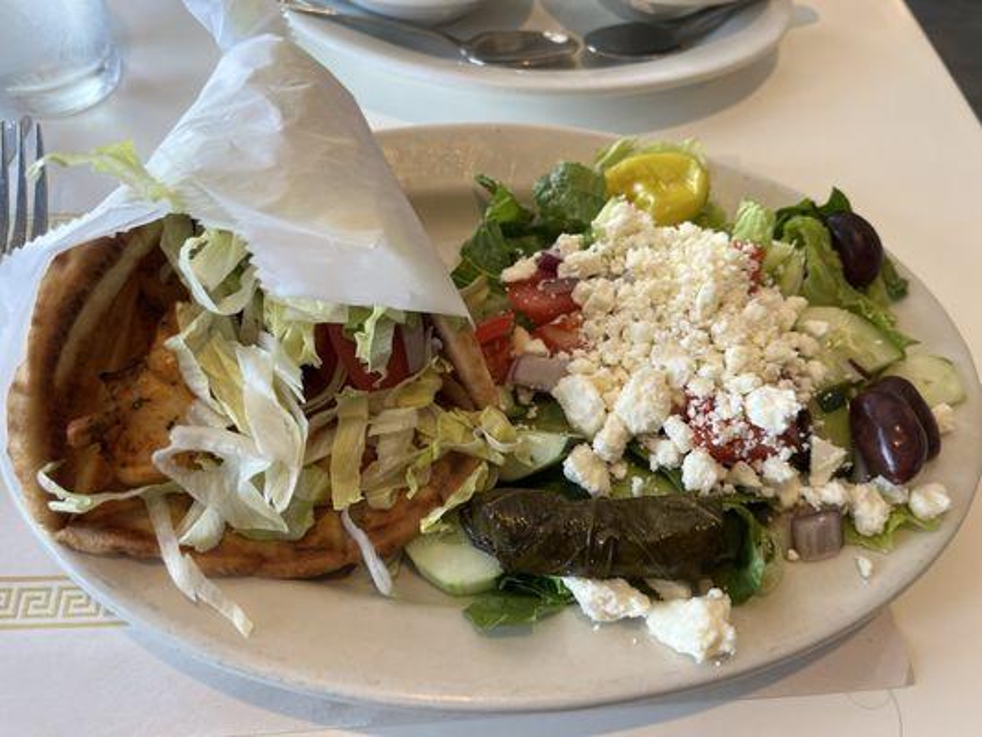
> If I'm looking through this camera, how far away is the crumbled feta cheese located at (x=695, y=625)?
0.406m
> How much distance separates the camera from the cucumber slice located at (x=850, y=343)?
0.491m
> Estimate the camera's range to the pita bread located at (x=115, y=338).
0.457m
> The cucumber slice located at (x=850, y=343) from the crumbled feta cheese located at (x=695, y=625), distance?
0.133m
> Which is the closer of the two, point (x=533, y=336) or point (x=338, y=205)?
point (x=338, y=205)
